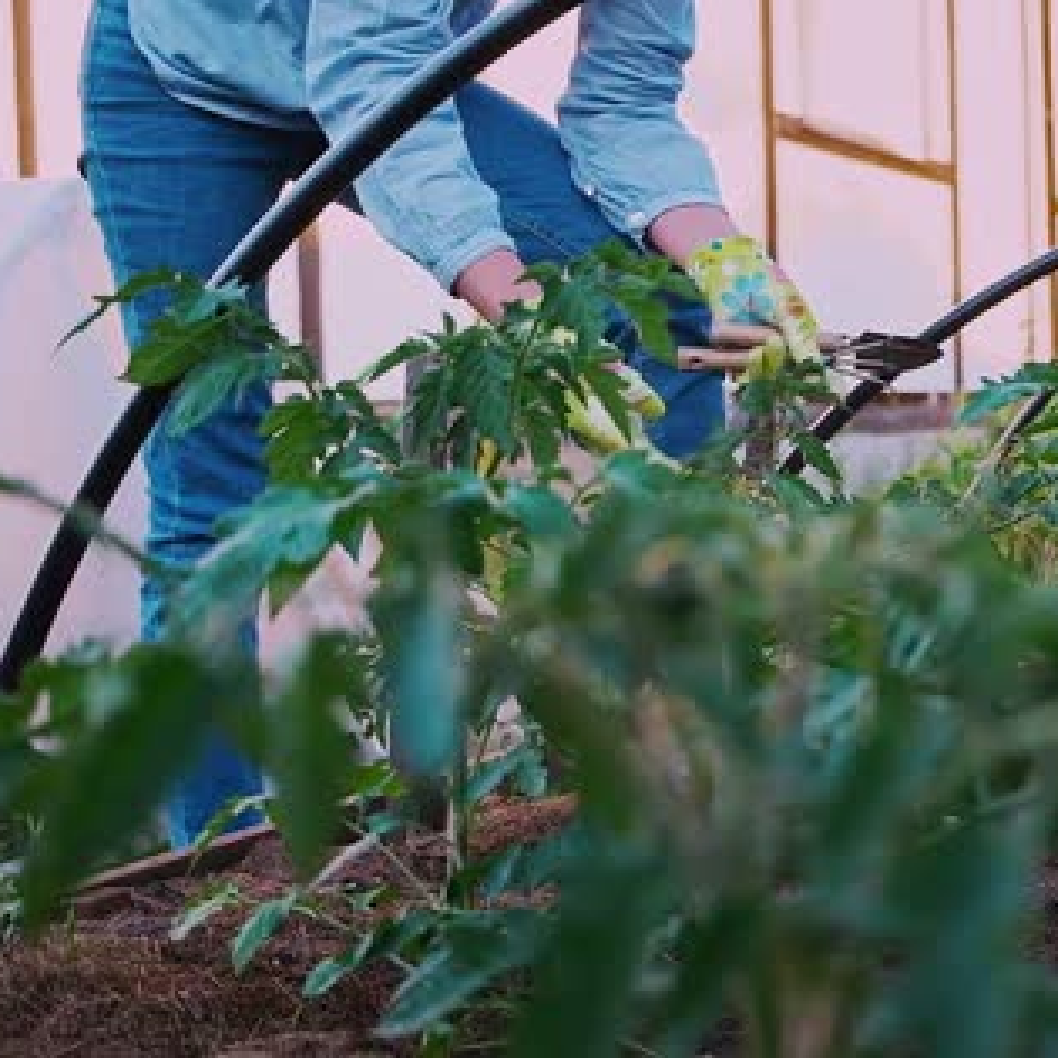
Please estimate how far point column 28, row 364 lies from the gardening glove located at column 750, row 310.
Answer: 5.4 ft.
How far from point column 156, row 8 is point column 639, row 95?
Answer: 1.7 ft.
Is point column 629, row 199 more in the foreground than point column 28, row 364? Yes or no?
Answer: Yes.
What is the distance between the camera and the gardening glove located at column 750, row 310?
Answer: 10.7 ft.
